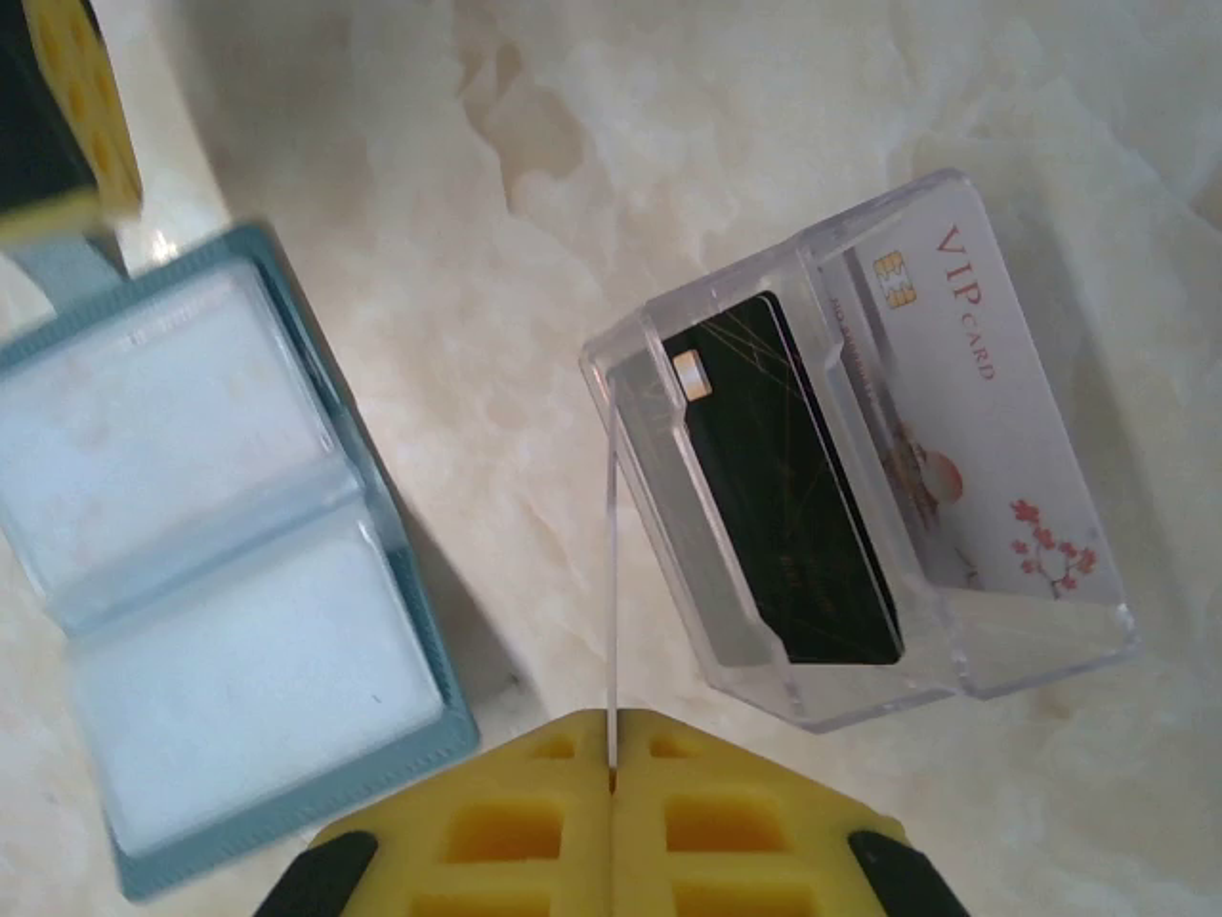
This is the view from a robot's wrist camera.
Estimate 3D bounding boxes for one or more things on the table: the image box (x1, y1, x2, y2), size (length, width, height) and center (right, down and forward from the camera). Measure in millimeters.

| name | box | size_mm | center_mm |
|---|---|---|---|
| clear plastic card holder | [582, 172, 1136, 732] | [104, 82, 66] | [47, 5, 176] |

